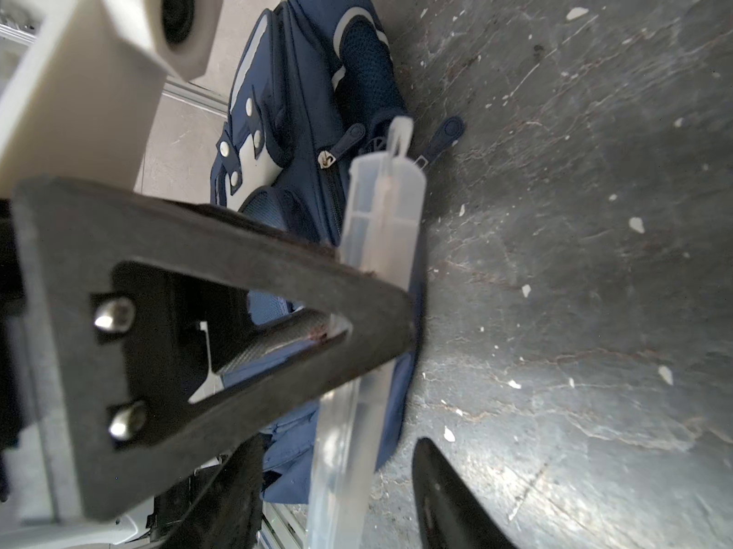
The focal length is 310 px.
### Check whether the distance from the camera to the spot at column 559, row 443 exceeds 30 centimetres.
No.

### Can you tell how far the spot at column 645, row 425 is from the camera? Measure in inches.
5.2

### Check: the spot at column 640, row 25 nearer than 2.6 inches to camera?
No.

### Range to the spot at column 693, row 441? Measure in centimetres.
12.3

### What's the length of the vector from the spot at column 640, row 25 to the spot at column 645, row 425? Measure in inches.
6.2

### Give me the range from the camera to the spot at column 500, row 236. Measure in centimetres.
18.4

